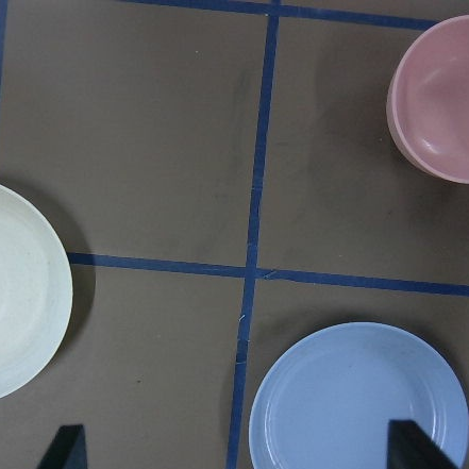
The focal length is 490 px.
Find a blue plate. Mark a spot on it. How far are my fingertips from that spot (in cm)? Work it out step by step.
Where the fingertips would meet: at (233, 433), depth: about 16.0 cm
Blue plate: at (328, 399), depth: about 46.6 cm
Forward = object depth - fingertip depth = 46.6 - 16.0 = 30.6 cm
Right of the fingertips: about 11.2 cm
Down from the fingertips: about 7.8 cm
Straight-line distance = sqrt(forward^2 + right^2 + down^2) = sqrt(30.6^2 + 11.2^2 + 7.8^2) = 33.5 cm
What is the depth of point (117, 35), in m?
0.448
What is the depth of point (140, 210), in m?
0.456
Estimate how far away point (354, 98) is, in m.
0.456
